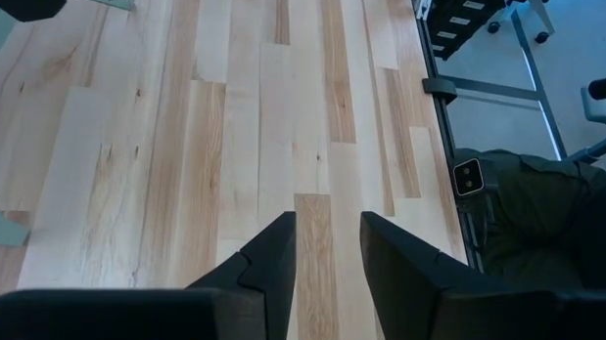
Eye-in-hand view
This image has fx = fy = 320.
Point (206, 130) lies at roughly 39.3 centimetres from the camera.
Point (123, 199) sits 34.0 centimetres from the camera.
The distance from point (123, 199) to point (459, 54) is 204.2 centimetres.
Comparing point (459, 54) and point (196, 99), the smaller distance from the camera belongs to point (196, 99).
